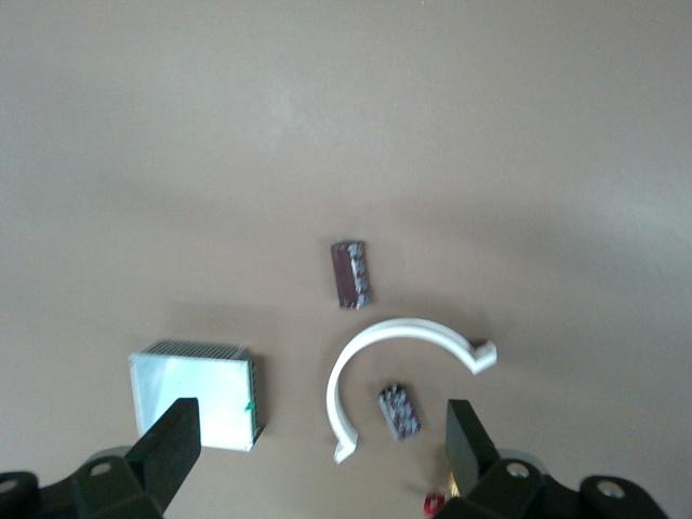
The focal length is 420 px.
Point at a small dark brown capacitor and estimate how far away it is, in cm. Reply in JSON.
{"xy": [351, 274], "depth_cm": 39.0}
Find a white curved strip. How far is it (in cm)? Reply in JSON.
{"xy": [363, 341], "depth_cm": 40.7}
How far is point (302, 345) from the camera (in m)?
0.441
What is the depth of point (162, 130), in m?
0.415
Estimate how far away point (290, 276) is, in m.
0.427
